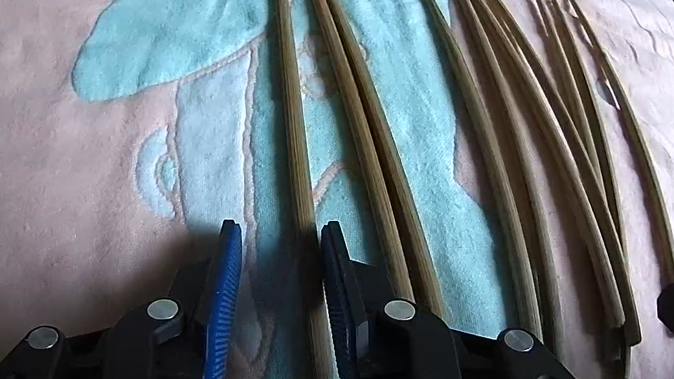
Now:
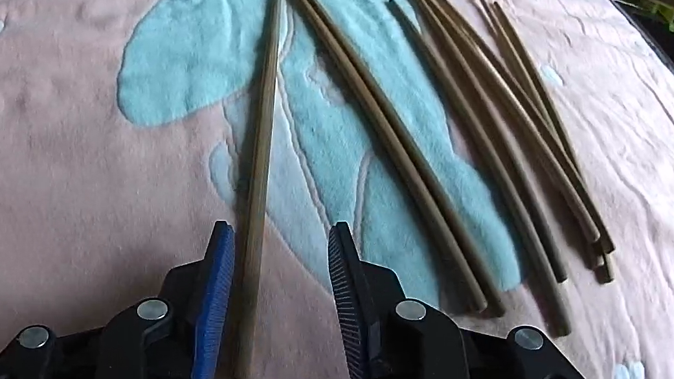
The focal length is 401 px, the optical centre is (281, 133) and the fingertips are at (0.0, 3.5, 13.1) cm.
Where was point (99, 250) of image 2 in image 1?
[7, 227]
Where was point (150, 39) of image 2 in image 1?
[127, 7]
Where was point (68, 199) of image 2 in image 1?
out of view
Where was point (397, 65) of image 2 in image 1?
[407, 58]
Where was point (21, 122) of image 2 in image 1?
out of view
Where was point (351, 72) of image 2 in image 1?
[339, 58]
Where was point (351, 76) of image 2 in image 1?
[338, 62]
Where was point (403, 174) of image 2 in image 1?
[370, 196]
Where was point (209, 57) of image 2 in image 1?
[180, 30]
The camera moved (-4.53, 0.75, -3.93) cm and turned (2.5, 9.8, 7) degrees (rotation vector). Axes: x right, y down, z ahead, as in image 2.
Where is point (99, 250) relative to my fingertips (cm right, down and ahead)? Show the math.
In image 1: (7, 227)
Lens distortion: too large to triangulate
Depth ≈ 14.2 cm
Right of the camera ≈ -7.2 cm
Down from the camera ≈ 4.6 cm
From the fingertips = (right, down, depth) - fingertips = (-7.2, 4.6, 14.2) - (0.0, 3.5, 13.1) = (-7.2, 1.1, 1.1) cm
Between the fingers? no
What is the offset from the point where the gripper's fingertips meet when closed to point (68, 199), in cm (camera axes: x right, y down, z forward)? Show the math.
In image 1: out of view, so can't triangulate
Depth ≈ 15.3 cm
Right of the camera ≈ -9.2 cm
Down from the camera ≈ 2.9 cm
From the fingertips = (right, down, depth) - fingertips = (-9.2, 2.9, 15.3) - (0.0, 3.5, 13.1) = (-9.2, -0.6, 2.2) cm
Between the fingers? no
